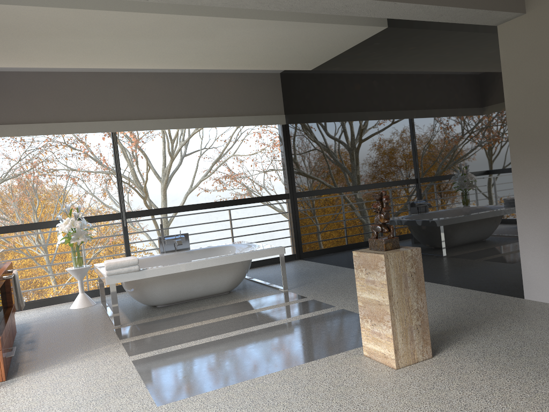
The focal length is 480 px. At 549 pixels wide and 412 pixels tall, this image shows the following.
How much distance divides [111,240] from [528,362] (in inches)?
1344

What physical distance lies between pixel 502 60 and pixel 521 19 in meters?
0.34

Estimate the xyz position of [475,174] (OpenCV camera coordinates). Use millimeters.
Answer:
(1842, -248, 4350)

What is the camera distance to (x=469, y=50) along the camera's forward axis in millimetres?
4262

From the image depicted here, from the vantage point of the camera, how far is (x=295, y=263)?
7.30 meters

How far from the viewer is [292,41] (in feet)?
17.4

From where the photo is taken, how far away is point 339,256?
6.59 metres

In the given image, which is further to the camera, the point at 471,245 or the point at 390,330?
the point at 471,245

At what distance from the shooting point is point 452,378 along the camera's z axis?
2.65 meters

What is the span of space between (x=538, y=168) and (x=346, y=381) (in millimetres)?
2371

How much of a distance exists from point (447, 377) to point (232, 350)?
5.14 feet

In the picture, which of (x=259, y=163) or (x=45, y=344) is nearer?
(x=45, y=344)

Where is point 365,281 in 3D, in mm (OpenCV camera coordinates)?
(579, 510, 3030)

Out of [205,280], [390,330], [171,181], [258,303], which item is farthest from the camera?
[171,181]

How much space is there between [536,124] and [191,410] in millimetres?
3293

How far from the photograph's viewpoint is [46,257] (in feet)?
117

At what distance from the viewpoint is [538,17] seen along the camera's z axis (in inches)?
144

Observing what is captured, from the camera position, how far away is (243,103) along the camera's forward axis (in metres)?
7.29

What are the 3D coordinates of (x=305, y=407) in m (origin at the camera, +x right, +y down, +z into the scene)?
(0.16, 1.08, 2.50)

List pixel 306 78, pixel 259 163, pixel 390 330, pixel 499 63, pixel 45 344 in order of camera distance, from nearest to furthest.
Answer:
pixel 390 330
pixel 499 63
pixel 45 344
pixel 306 78
pixel 259 163

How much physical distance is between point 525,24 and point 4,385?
15.5 ft

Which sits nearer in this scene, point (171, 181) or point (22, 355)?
point (22, 355)

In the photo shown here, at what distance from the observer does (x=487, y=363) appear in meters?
2.79
